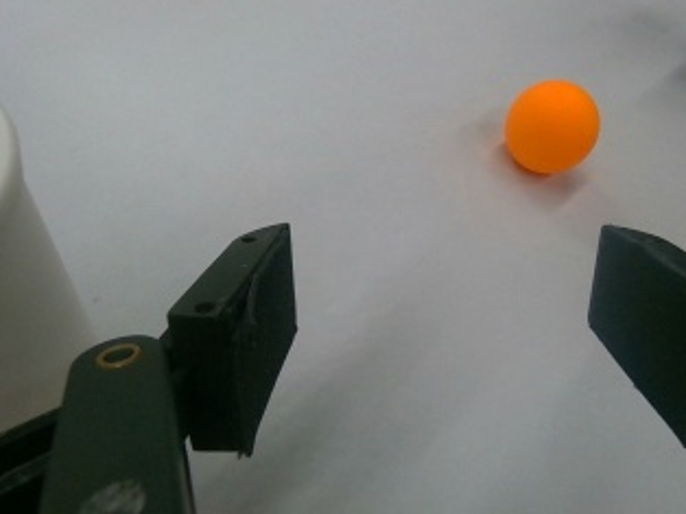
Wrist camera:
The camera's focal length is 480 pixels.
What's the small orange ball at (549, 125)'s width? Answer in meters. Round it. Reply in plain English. The physical width of the small orange ball at (549, 125) comes out to 0.04 meters.
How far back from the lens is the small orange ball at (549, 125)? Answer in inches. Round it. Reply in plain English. The distance between the lens and the small orange ball at (549, 125) is 8 inches.
